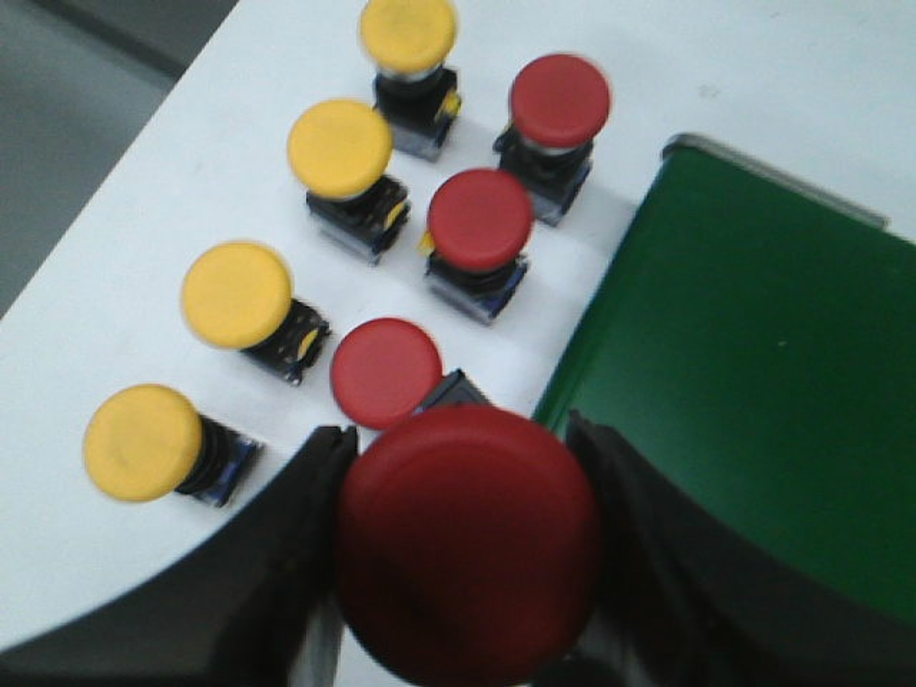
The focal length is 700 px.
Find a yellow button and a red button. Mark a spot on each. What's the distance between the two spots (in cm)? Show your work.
Yellow button: pixel (145, 435), depth ≈ 23.1 cm
Red button: pixel (387, 365), depth ≈ 23.3 cm
Gap in the image plane ≈ 8.2 cm
Depth gap = 23.3 − 23.1 = 0.2 cm
Distance = √(gap in the image plane² + depth gap²) = √(8.2² + 0.2²) = 8.2 cm
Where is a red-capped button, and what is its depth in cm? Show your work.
Pixel: (561, 93)
Edges: (510, 101), (610, 101)
Size in pixels = 610 − 510 = 100 px
True size ≈ 3.7 cm
Depth = focal length × true size / size in pixels = 700 × 3.7 / 100 = 25.9 cm
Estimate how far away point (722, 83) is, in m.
0.345
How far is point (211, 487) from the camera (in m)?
0.272
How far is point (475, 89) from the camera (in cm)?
34.7
